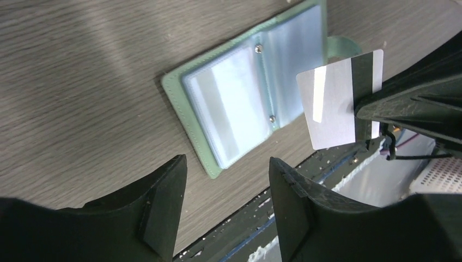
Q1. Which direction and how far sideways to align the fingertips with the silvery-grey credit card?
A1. Right: 7.9 cm

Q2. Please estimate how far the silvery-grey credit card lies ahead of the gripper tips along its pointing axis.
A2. 4.9 cm

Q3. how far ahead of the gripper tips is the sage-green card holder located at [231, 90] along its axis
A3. 5.7 cm

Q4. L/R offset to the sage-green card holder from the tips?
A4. Right: 0.4 cm

